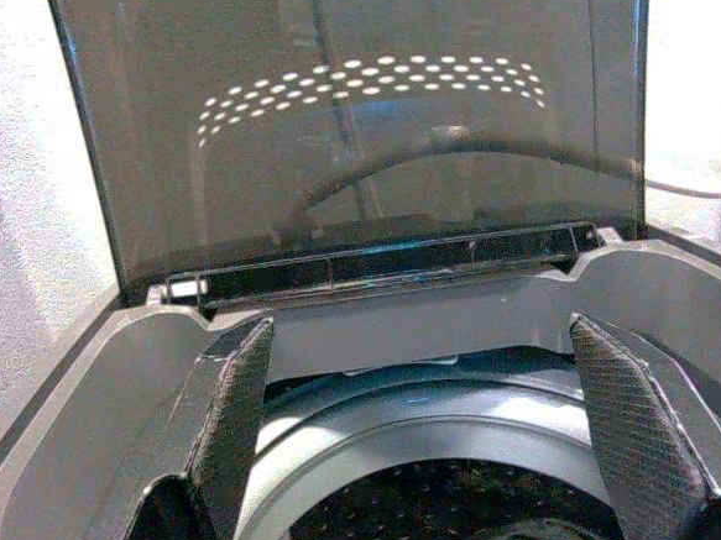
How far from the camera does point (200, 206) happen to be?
1.281 feet

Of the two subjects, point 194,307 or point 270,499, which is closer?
point 194,307

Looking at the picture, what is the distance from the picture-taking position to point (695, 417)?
73mm

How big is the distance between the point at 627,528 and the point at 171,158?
368 millimetres

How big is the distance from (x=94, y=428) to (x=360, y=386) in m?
0.23

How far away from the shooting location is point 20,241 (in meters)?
0.56

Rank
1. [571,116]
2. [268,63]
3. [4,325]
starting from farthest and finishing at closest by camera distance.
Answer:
[4,325] > [571,116] > [268,63]

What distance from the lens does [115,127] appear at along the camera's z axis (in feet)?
1.18

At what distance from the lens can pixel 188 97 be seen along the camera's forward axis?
36.4cm

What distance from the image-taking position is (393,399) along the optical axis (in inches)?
18.68

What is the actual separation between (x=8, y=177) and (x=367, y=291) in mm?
424

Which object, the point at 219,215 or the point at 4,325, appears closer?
the point at 219,215

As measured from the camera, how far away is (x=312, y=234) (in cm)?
41.5

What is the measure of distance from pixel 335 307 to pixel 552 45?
0.862ft

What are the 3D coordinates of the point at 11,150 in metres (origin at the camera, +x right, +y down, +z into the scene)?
(-0.372, -0.128, 0.531)

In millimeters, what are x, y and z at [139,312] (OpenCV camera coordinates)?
(-163, 31, 368)

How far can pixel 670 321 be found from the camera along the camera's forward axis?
37.3 centimetres

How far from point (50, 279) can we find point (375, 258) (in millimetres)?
413

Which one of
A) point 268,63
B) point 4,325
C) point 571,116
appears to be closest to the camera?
point 268,63

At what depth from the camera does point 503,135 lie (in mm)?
407

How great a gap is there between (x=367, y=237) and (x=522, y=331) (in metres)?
0.15

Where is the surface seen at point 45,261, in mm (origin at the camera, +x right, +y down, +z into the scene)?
(-362, -10, 573)
